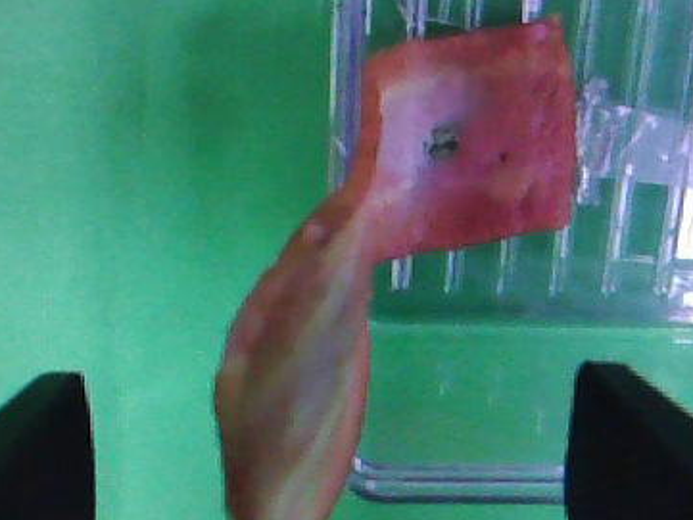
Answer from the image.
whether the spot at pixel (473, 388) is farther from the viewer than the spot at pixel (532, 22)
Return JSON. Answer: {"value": true}
